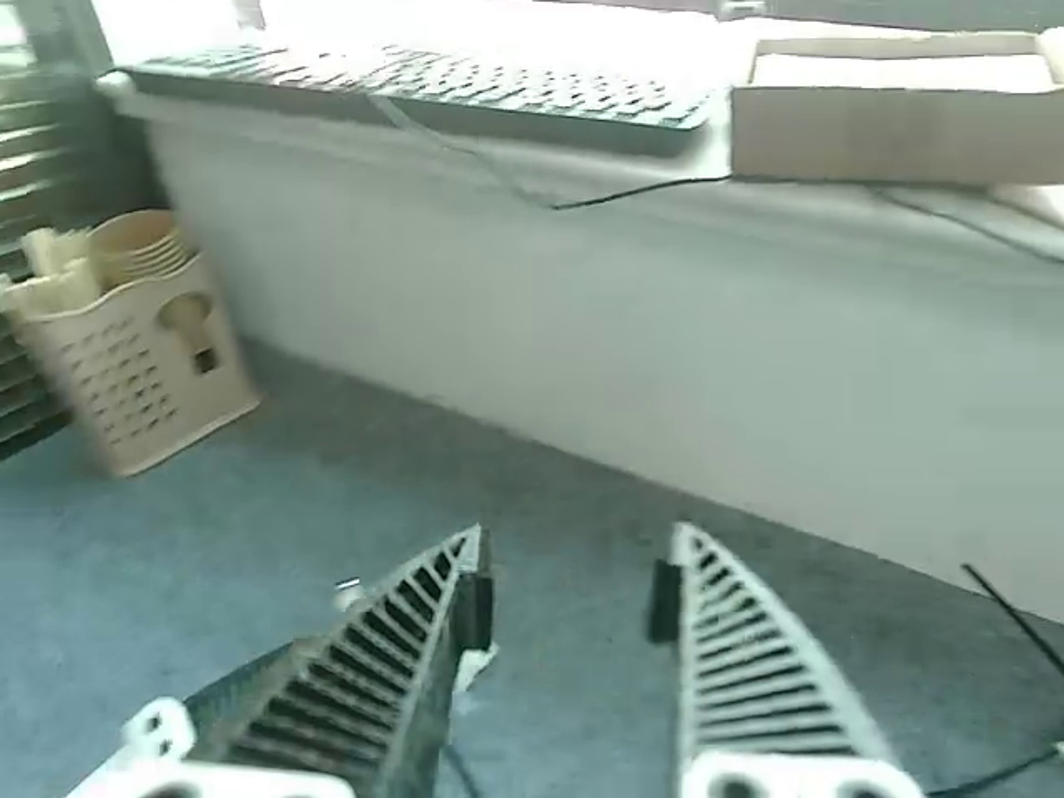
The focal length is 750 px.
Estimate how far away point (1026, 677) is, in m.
0.471
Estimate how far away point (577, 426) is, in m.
0.623
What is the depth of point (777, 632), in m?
0.100
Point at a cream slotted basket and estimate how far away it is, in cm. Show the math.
Position in the image: (132, 358)
Edge pixels: (110, 291), (172, 455)
Size in the image = sqrt((172 - 110)^2 + (455 - 291)^2) = 175 px
True size: about 14.5 cm
Distance = focal length * true size / size in the image = 750 * 14.5 / 175 = 62.1 cm
